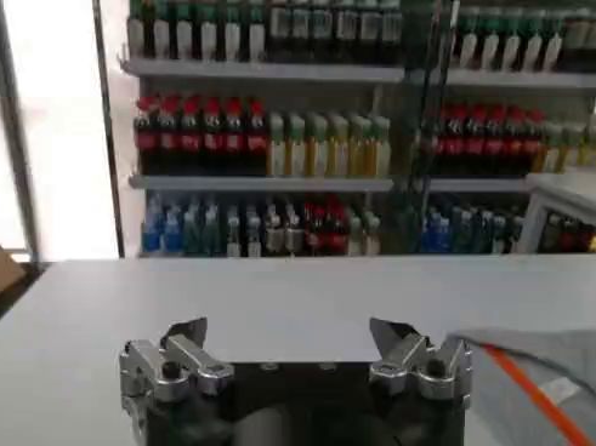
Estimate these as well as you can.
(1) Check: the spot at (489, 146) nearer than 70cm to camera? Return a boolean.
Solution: false
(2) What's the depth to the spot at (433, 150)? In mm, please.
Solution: 1258mm
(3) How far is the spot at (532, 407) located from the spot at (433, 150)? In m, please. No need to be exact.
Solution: 0.99m
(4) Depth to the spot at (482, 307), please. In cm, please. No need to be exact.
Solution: 53cm
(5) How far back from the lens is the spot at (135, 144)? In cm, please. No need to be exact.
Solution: 127cm
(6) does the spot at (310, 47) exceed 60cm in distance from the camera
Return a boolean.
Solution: true
